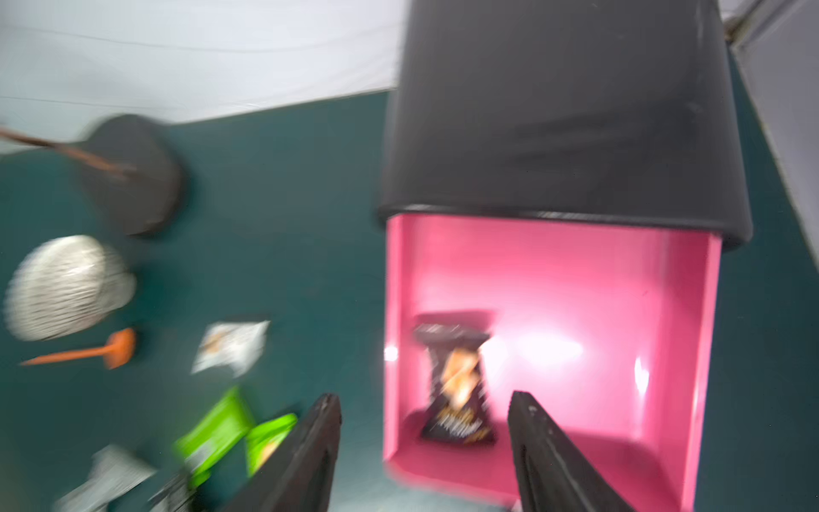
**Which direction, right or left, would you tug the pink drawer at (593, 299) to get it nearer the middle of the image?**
left

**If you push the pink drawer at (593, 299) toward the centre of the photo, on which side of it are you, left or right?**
right

